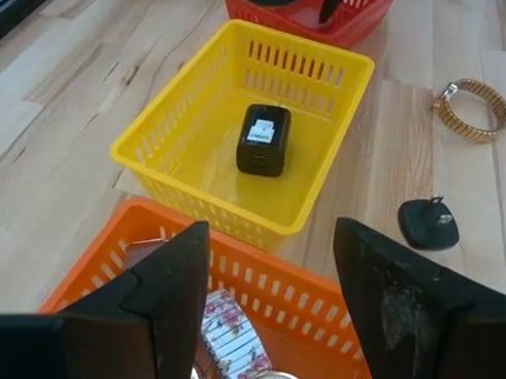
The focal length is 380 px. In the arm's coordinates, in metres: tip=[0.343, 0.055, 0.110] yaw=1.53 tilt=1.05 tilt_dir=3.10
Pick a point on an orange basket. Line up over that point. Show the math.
Orange basket: pixel (251, 279)
Where the gripper would land: (262, 351)
Error right in the image ≈ -0.006 m
Error up in the image ≈ 0.023 m
Image right, in the arm's axes = (cos(yaw), sin(yaw)) = (cos(1.53), sin(1.53)) = (0.041, 0.999)
Image up, in the arm's axes = (-sin(yaw), cos(yaw)) = (-0.999, 0.041)
Move = error right × image right + error up × image up = -0.006 × (0.041, 0.999) + 0.023 × (-0.999, 0.041) = (-0.023, -0.005) m
Target = tip + move = (0.343, 0.055) + (-0.023, -0.005) = (0.320, 0.050) m
Length of the move = √((-0.023)² + (-0.005)²) = 0.024 m
Already lined up (within 0.02 m)? 0.024 ≥ 0.02, so no
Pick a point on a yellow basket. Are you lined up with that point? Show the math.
Yellow basket: pixel (170, 132)
Where the gripper would land: (262, 351)
Error right in the image ≈ -0.058 m
Error up in the image ≈ 0.128 m
Image right, in the arm's axes = (cos(yaw), sin(yaw)) = (cos(1.53), sin(1.53)) = (0.041, 0.999)
Image up, in the arm's axes = (-sin(yaw), cos(yaw)) = (-0.999, 0.041)
Move = error right × image right + error up × image up = -0.058 × (0.041, 0.999) + 0.128 × (-0.999, 0.041) = (-0.130, -0.053) m
Target = tip + move = (0.343, 0.055) + (-0.130, -0.053) = (0.213, 0.002) m
Length of the move = √((-0.130)² + (-0.053)²) = 0.140 m
Lined up (within 0.02 m)? 0.140 ≥ 0.02, so no
